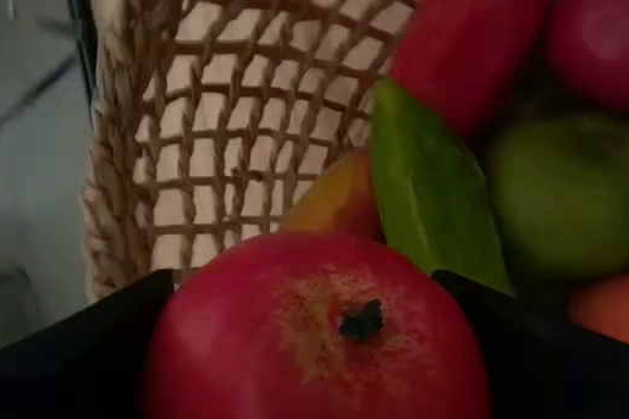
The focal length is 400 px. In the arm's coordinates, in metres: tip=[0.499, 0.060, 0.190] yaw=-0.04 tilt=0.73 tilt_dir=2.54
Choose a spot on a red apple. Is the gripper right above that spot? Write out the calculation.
Red apple: pixel (320, 348)
Where the gripper would land: (309, 292)
Offset right in the image: about 0.024 m
Offset up in the image: about -0.003 m
Image right, in the arm's axes = (cos(yaw), sin(yaw)) = (cos(-0.04), sin(-0.04)) = (0.999, -0.040)
Image up, in the arm's axes = (-sin(yaw), cos(yaw)) = (0.040, 0.999)
Move = offset right * image right + offset up * image up = 0.024 * (0.999, -0.040) + (-0.003) * (0.040, 0.999) = (0.024, -0.004) m
Target = tip + move = (0.499, 0.060) + (0.024, -0.004) = (0.523, 0.056) m
Distance to move = sqrt(0.024^2 + (-0.004)^2) = 0.024 m
Lined up (within 0.02 m)? 0.024 >= 0.02, so no
